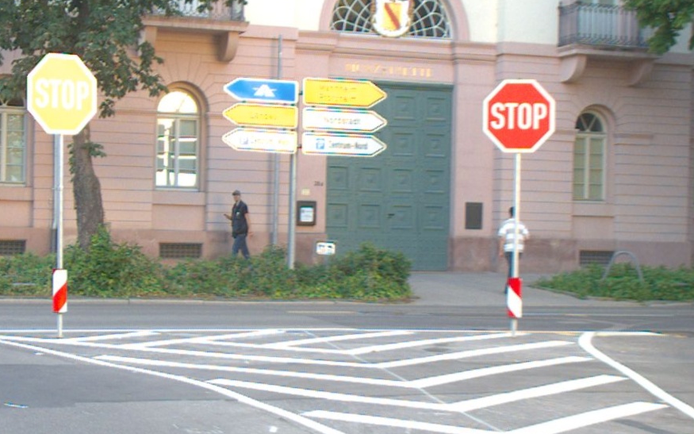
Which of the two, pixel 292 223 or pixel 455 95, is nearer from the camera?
pixel 292 223

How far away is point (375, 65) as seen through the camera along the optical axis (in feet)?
106

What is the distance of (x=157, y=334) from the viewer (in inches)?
602

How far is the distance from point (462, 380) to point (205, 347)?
3.37m

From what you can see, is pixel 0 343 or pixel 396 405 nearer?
pixel 396 405

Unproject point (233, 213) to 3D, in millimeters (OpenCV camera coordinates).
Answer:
(-2594, -81, 29252)

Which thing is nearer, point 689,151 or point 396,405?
point 396,405

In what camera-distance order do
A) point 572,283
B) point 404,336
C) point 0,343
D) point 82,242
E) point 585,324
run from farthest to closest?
1. point 572,283
2. point 82,242
3. point 585,324
4. point 404,336
5. point 0,343

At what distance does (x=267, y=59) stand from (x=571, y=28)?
8130mm

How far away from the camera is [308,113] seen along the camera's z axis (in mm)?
25473

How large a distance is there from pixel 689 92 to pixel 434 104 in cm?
697

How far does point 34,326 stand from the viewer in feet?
51.2

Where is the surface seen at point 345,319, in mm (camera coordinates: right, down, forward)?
(-24, 1394, 18373)

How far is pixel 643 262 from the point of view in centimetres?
2843

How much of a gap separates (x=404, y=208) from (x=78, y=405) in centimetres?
2298

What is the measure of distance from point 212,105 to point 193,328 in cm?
1435

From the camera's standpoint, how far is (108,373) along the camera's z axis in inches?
458

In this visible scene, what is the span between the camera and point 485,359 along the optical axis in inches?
543

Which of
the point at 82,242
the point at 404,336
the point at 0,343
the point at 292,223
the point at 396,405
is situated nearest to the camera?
the point at 396,405

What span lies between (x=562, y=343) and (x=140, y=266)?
10003mm

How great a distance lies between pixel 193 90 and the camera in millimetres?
30079

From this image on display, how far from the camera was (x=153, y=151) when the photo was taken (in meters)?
29.4

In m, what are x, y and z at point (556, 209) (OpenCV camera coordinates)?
(5.29, -0.19, 33.31)
